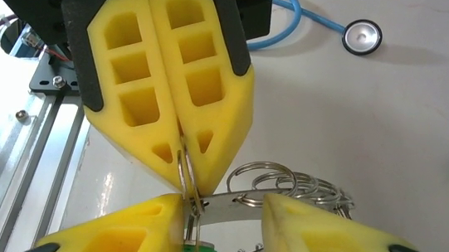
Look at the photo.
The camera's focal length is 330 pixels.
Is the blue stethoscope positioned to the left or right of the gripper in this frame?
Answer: Right, as far as I can tell.
